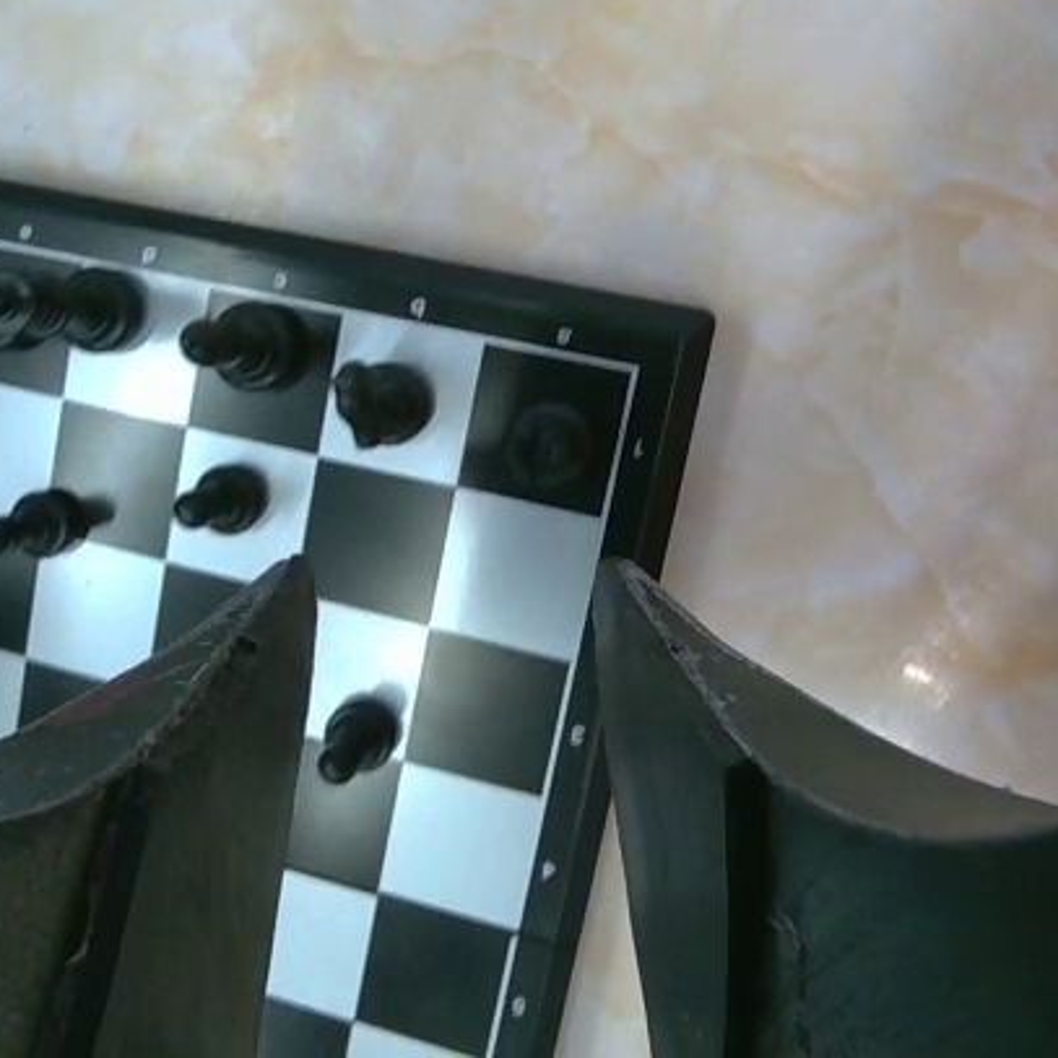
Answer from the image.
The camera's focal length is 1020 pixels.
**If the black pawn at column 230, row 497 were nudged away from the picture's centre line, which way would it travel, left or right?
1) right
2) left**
2)

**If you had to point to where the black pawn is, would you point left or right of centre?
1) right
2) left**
2)

